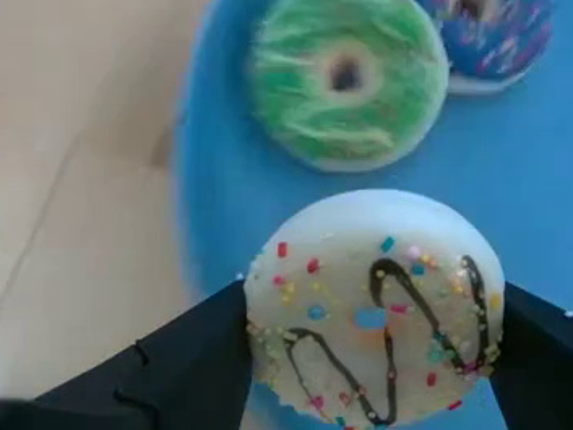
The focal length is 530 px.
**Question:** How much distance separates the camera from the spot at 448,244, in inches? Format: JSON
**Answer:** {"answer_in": 3.4}

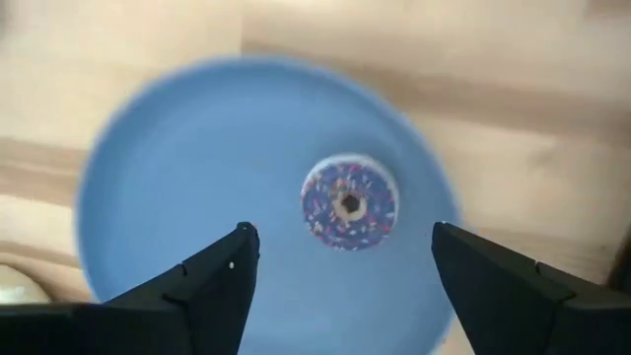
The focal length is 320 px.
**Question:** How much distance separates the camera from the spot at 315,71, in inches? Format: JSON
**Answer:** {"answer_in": 5.5}

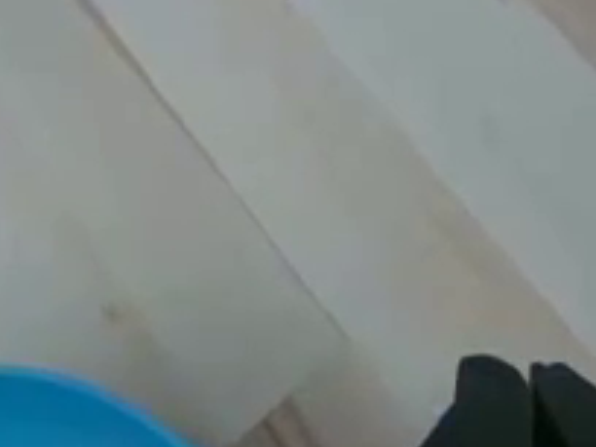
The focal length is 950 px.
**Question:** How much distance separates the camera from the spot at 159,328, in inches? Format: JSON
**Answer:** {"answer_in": 10.3}

